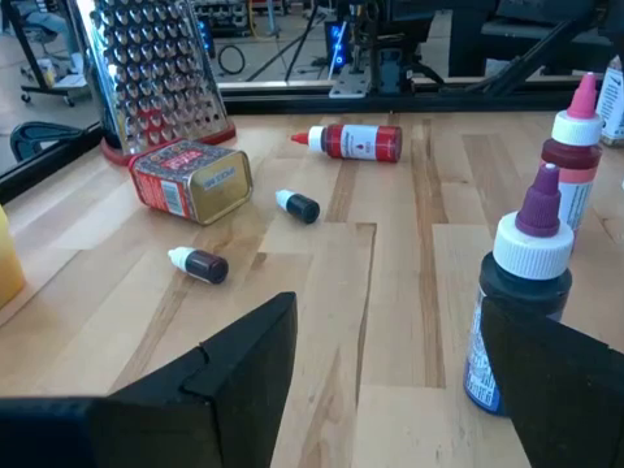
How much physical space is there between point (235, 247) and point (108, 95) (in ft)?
0.85

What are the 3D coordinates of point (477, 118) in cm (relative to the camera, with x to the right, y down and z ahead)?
(21.0, -14.6, 51.5)

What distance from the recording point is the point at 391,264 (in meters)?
0.29

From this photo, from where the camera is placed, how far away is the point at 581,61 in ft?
2.07

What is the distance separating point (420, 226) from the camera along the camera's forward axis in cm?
33.0

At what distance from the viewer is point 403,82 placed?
1.841ft

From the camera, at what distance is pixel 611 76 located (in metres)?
0.40

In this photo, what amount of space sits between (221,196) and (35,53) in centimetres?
437.7

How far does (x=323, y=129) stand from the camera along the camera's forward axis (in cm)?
44.7

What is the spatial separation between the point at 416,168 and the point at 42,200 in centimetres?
36.8

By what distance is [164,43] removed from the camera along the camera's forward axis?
1.545 feet

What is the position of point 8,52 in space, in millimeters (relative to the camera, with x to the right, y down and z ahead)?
(-2937, -1764, 4378)

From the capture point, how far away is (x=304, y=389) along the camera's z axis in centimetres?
21.6

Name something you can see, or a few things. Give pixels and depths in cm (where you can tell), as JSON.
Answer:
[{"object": "red-filled bottle", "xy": [571, 147], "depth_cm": 24.2}, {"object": "violet bottle", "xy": [524, 302]}, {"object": "red tin", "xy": [187, 178], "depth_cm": 34.0}]

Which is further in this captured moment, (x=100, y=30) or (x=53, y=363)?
(x=100, y=30)

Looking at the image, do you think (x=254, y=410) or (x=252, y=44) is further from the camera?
(x=252, y=44)

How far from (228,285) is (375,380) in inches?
4.96

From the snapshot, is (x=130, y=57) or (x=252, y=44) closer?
(x=130, y=57)
